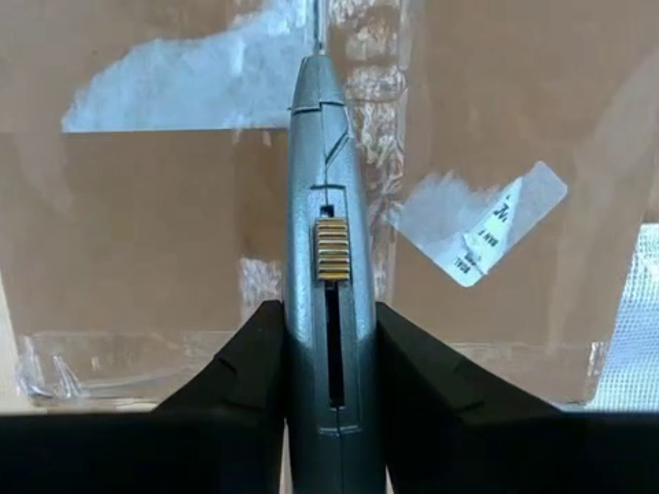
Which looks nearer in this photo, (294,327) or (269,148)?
(294,327)

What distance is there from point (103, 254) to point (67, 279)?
0.63 inches

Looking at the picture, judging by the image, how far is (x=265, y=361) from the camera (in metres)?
0.07

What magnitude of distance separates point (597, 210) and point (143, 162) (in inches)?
5.37

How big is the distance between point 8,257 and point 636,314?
30.7 cm

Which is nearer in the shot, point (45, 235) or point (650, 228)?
point (45, 235)

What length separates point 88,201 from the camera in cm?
13.0

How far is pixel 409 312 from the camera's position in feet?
0.49

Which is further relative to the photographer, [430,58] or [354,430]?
[430,58]

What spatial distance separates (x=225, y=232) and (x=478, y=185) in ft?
0.25

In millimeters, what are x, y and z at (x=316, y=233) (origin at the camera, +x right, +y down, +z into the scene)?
(-3, -3, 89)

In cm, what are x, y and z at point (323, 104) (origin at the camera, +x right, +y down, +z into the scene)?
(-0.2, -3.1, 9.8)

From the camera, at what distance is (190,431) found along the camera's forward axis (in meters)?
0.03

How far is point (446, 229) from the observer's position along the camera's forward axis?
0.14m

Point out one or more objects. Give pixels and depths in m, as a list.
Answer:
- cutter (320, 218): 0.089 m

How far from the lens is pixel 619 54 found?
129 mm

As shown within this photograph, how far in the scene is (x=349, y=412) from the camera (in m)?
0.08

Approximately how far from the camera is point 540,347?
0.522ft
